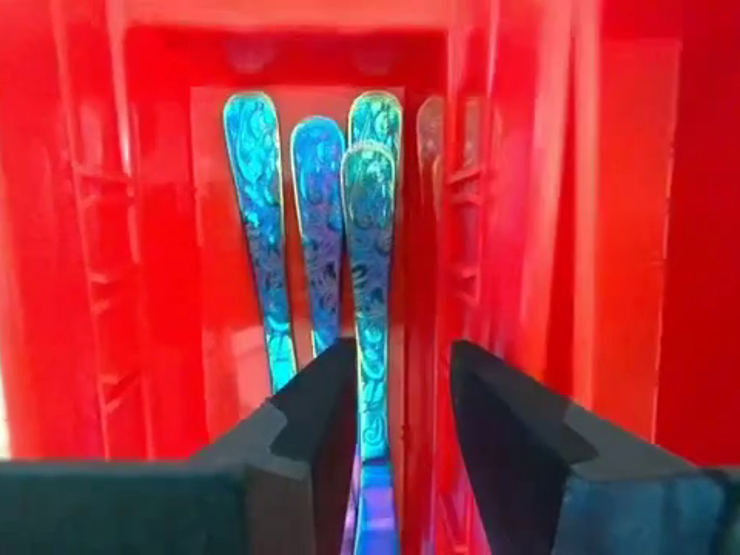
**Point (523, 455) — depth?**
Somewhere near 7.1 centimetres.

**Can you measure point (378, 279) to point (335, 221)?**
~2.3 centimetres

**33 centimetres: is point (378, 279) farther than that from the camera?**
No

